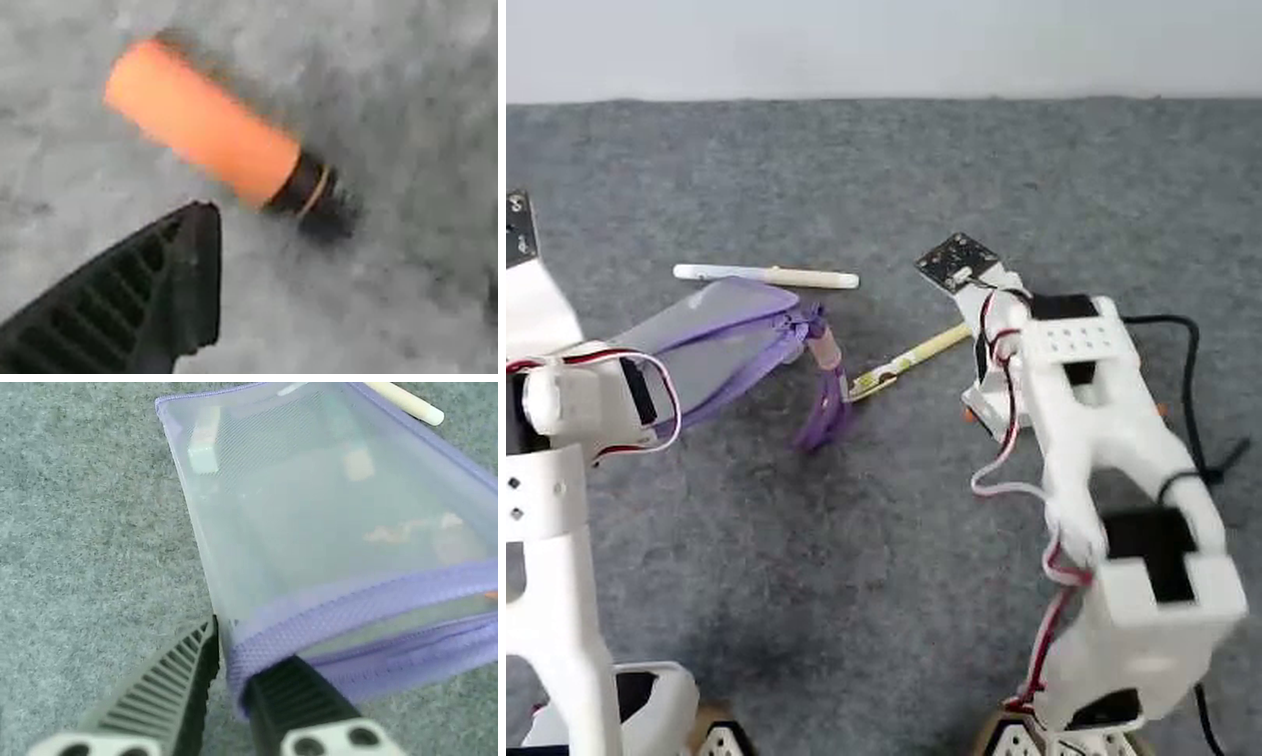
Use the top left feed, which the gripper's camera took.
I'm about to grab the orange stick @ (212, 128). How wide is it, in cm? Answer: 1.0
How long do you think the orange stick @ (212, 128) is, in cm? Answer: 4.2
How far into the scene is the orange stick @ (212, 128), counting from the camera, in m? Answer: 0.125
